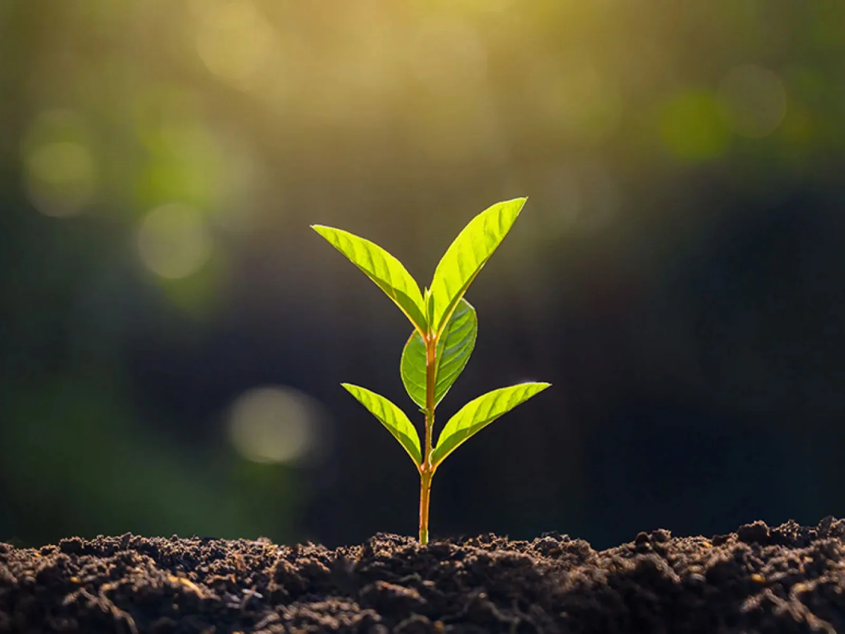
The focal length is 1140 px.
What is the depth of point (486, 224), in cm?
33.0
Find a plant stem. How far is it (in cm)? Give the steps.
Location: (429, 435)
Opposite edges: (423, 544), (432, 336)
Size in the image = √((432 - 423)² + (544 - 336)²) = 208 px
Real size ≈ 6.3 cm
Depth = focal length · real size / size in the image = 1140 · 6.3 / 208 = 34.5 cm
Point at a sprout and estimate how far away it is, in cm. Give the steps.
Location: (436, 340)
Opposite edges: (426, 543), (477, 215)
Size in the image = √((477 - 426)² + (543 - 215)²) = 332 px
Real size ≈ 10.0 cm
Depth = focal length · real size / size in the image = 1140 · 10.0 / 332 = 34.3 cm
